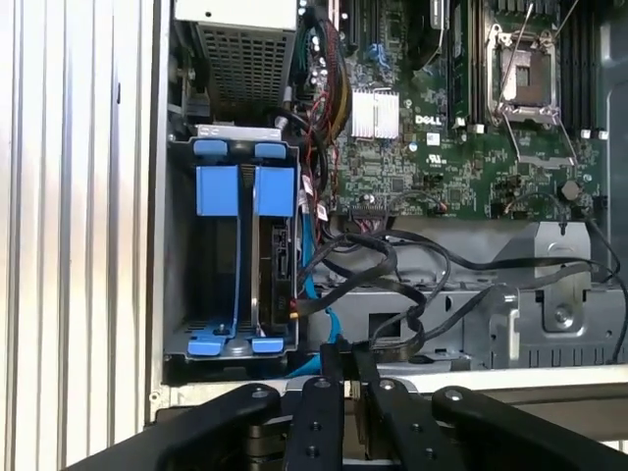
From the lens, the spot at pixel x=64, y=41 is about 33.7 centimeters away.
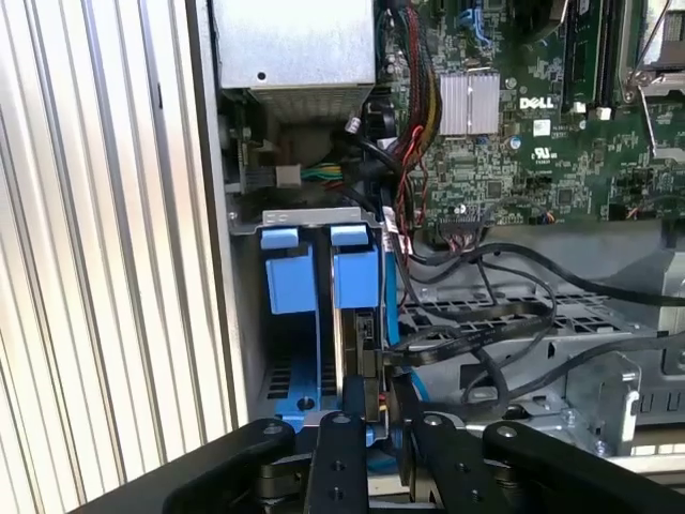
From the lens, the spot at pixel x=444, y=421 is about 10.6 centimeters away.
